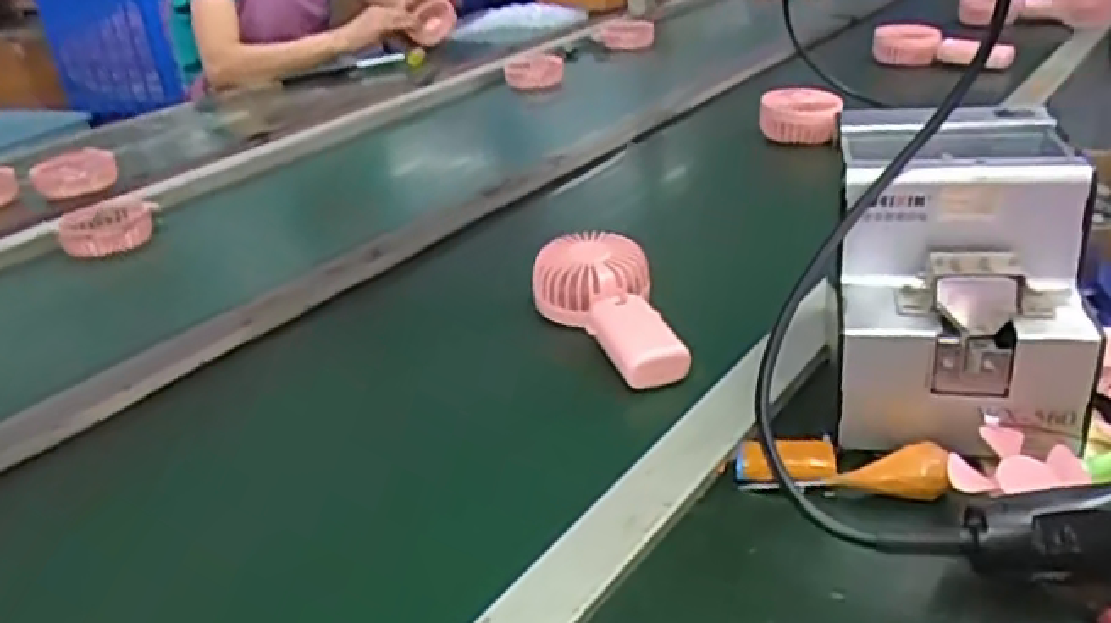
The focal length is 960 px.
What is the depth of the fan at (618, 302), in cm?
68.7
